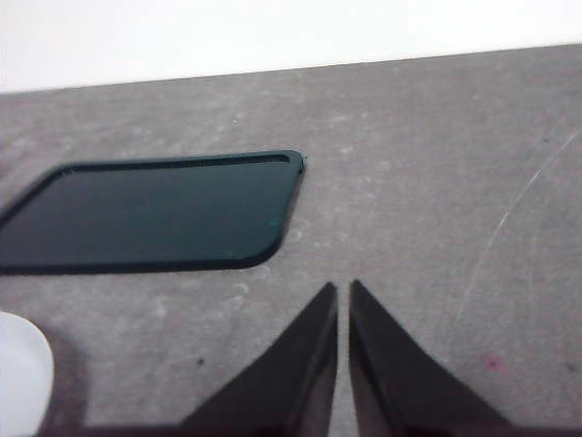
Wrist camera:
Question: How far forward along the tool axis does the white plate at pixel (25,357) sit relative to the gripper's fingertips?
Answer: 115 millimeters.

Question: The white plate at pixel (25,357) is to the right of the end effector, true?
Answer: No.

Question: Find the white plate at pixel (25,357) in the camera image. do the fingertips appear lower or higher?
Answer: Higher.

